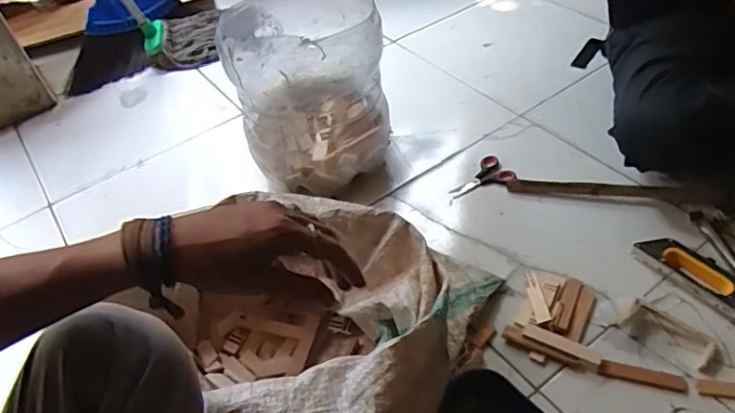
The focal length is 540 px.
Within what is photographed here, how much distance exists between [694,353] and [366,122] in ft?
1.837

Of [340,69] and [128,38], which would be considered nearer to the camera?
[340,69]

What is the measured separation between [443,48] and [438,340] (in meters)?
0.825

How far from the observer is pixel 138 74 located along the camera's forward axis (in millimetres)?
1255

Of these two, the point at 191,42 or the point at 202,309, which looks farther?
the point at 191,42

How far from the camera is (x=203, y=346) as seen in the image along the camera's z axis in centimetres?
72.8

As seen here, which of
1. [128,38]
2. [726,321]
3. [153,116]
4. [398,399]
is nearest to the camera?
[398,399]

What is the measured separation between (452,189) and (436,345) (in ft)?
1.291

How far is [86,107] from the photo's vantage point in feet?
3.985

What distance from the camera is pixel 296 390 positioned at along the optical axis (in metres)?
0.541

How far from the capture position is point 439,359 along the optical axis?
1.879 feet

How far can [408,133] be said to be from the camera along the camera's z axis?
3.392ft

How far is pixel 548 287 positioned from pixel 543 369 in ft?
0.404

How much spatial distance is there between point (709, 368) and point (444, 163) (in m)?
0.507

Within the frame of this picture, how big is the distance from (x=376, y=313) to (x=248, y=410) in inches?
6.79

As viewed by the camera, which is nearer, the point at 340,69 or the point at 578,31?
the point at 340,69

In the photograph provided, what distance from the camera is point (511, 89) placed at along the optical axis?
1092mm

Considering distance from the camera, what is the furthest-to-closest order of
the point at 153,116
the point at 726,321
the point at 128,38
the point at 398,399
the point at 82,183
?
the point at 128,38
the point at 153,116
the point at 82,183
the point at 726,321
the point at 398,399

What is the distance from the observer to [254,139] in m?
0.880

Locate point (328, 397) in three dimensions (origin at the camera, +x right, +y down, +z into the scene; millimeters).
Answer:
(-40, 195, 544)

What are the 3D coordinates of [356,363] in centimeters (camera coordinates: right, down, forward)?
(-1.1, 16.8, 57.3)

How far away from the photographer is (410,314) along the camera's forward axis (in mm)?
586

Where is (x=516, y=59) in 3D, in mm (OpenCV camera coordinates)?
(322, -316, 1153)
